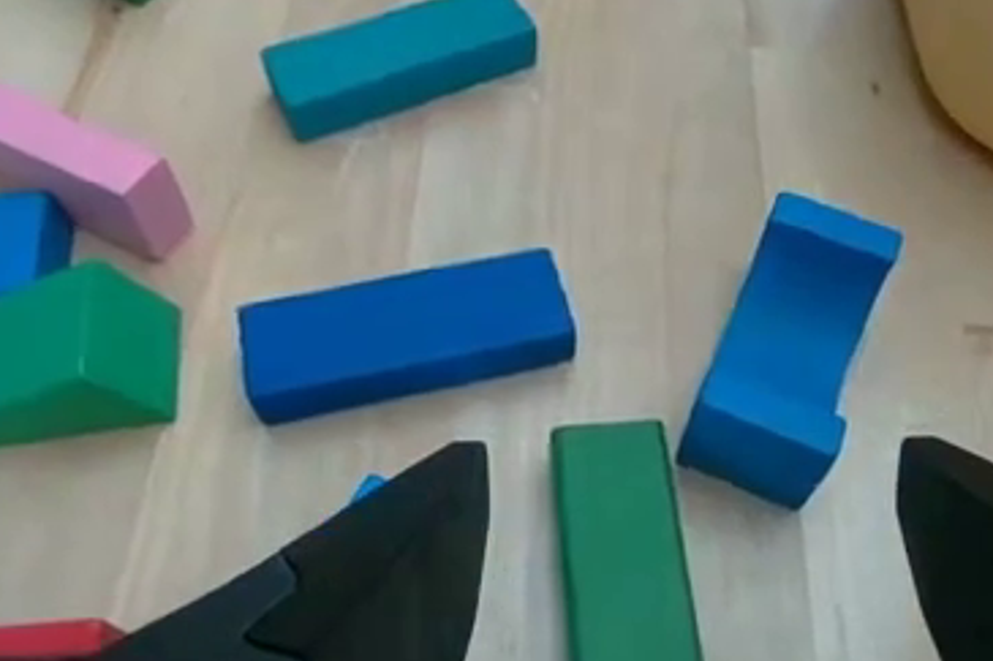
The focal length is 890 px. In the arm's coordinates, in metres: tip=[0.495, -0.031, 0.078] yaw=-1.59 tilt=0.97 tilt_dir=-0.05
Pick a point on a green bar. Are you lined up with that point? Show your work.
Green bar: at (629, 583)
Going straight down, the gripper lands at: (647, 626)
Error right in the image ≈ -0.003 m
Error up in the image ≈ 0.008 m
Image right, in the arm's axes = (cos(yaw), sin(yaw)) = (cos(-1.59), sin(-1.59)) = (-0.019, -1.000)
Image up, in the arm's axes = (-sin(yaw), cos(yaw)) = (1.000, -0.019)
Move = error right × image right + error up × image up = -0.003 × (-0.019, -1.000) + 0.008 × (1.000, -0.019) = (0.008, 0.003) m
Target = tip + move = (0.495, -0.031) + (0.008, 0.003) = (0.503, -0.028) m
Length of the move = √(0.008² + 0.003²) = 0.009 m
Lined up (within 0.02 m)? 0.009 < 0.02, so yes
